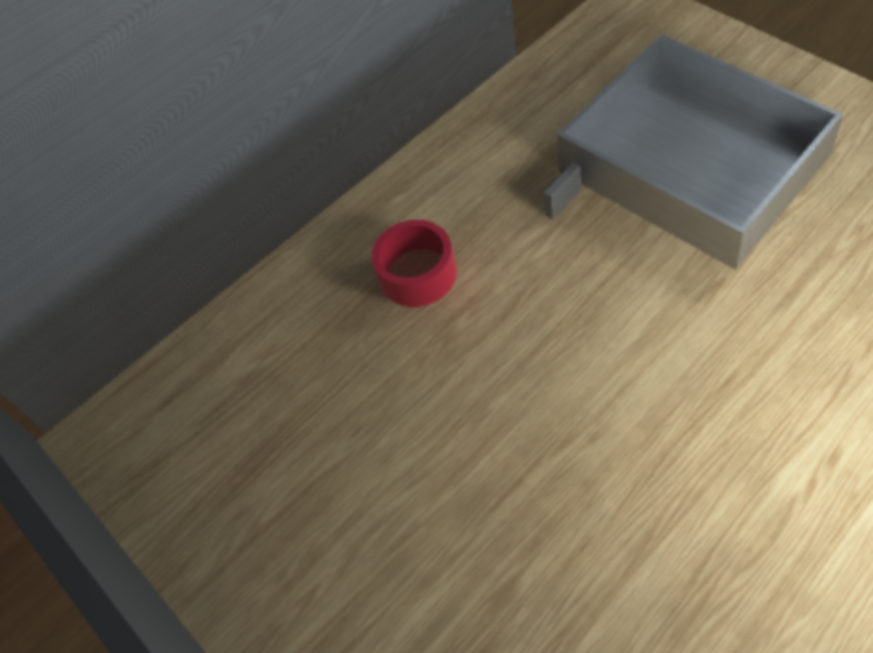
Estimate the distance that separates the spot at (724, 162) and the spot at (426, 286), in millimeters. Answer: Approximately 413 mm.
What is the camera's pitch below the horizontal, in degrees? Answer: Approximately 57 deg.
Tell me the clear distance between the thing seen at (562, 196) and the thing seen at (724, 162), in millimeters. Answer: Approximately 8 mm.
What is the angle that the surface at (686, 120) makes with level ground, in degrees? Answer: Approximately 0 deg.
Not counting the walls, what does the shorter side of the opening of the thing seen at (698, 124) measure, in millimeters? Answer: Approximately 212 mm.
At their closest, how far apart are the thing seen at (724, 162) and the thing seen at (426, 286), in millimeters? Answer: Approximately 185 mm.
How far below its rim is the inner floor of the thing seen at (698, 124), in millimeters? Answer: Approximately 64 mm.
